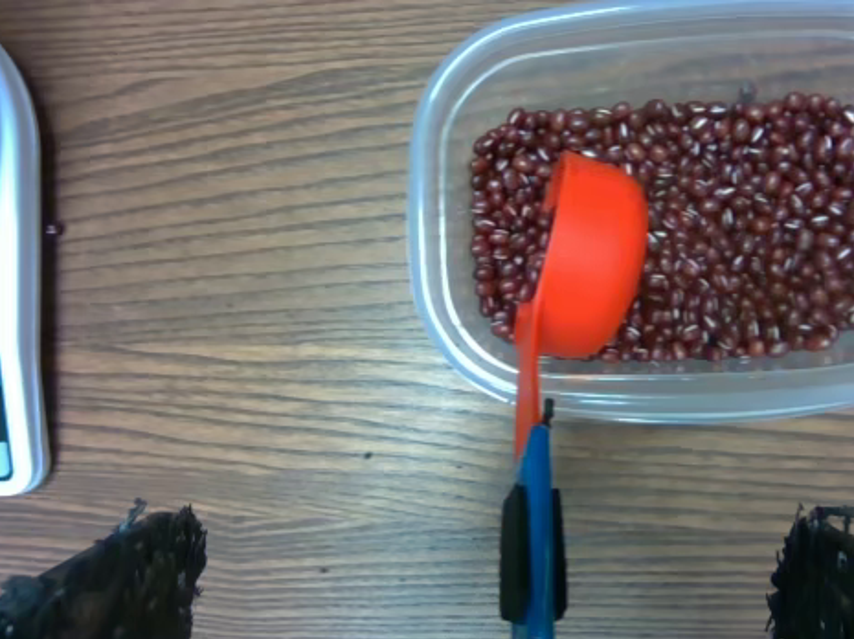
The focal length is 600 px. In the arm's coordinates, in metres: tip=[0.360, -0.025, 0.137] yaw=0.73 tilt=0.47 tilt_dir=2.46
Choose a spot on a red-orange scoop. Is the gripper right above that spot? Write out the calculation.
Red-orange scoop: at (572, 313)
Spot straight below the gripper: (507, 502)
Error right in the picture ≈ 0.014 m
Error up in the picture ≈ 0.041 m
Picture right, in the arm's axes = (cos(yaw), sin(yaw)) = (cos(0.73), sin(0.73)) = (0.745, 0.667)
Picture up, in the arm's axes = (-sin(yaw), cos(yaw)) = (-0.667, 0.745)
Move = error right · picture right + error up · picture up = 0.014 · (0.745, 0.667) + 0.041 · (-0.667, 0.745) = (-0.017, 0.040) m
Goal = tip + move = (0.360, -0.025) + (-0.017, 0.040) = (0.343, 0.015) m
Distance to move = √((-0.017)² + 0.040²) = 0.043 m
Lined up (within 0.02 m)? 0.043 ≥ 0.02, so no
